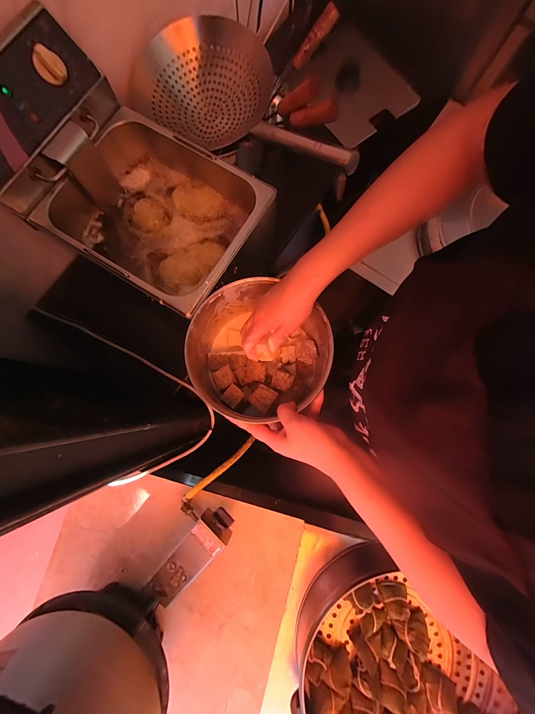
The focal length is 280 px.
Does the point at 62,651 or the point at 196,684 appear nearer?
the point at 62,651

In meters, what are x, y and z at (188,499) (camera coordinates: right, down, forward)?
(-0.197, 0.355, 0.700)

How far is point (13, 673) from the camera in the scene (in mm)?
378

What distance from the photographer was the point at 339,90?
0.78m

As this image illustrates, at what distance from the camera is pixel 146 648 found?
0.52 metres

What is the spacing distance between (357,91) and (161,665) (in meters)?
1.40

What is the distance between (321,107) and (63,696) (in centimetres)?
89.9

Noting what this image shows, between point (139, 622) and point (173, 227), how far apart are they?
2.525 ft

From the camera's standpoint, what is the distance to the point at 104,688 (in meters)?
0.41

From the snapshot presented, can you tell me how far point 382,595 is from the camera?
0.67 meters

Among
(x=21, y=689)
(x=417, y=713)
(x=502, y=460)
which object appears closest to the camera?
(x=502, y=460)

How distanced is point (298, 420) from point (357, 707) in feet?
2.51

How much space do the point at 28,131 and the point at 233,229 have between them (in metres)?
0.33

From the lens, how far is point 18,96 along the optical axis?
0.40 meters

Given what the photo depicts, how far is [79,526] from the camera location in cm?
71.0

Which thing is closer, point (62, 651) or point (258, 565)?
point (62, 651)

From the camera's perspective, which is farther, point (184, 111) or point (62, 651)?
point (184, 111)

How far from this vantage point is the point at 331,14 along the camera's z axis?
1.536ft

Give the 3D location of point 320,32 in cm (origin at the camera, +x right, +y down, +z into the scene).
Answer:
(9.1, -55.5, 48.1)

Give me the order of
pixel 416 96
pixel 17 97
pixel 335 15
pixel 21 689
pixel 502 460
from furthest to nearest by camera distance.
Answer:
1. pixel 416 96
2. pixel 335 15
3. pixel 17 97
4. pixel 21 689
5. pixel 502 460

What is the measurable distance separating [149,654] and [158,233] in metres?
0.79

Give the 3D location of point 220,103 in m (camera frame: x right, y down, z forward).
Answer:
(-0.103, -0.559, 0.620)

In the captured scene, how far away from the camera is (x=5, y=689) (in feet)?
1.17
